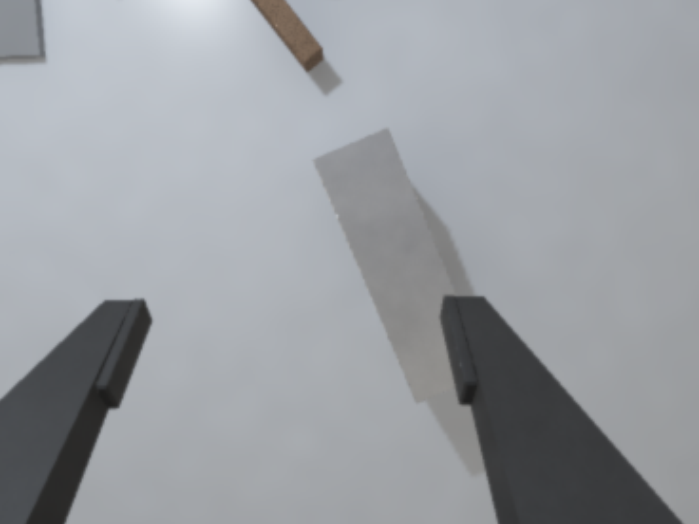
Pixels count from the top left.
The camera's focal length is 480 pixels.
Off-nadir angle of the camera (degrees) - 8 degrees
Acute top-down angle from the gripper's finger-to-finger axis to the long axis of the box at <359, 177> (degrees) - 68 degrees
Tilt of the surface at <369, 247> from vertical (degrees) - 90 degrees
